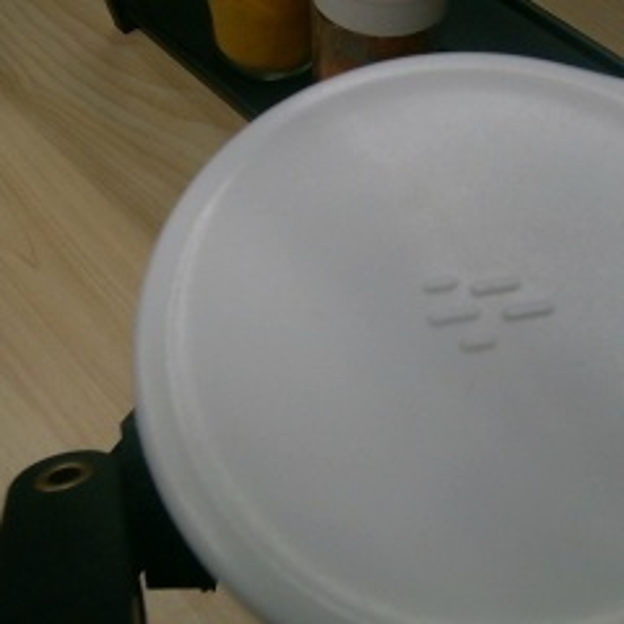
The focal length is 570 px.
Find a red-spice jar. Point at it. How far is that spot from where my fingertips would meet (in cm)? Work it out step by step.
Where the fingertips would meet: pixel (428, 344), depth ≈ 11.2 cm
Red-spice jar: pixel (367, 32), depth ≈ 23.0 cm
Ahead = object depth − fingertip depth = 23.0 − 11.2 = 11.8 cm
Right of the fingertips ≈ -1.5 cm
Down from the fingertips ≈ -12.0 cm
Total distance = √(ahead² + right² + down²) = √(11.8² + (-1.5)² + (-12.0)²) = 16.9 cm
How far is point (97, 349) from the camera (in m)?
0.267
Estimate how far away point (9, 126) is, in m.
0.321
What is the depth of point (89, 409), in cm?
25.5
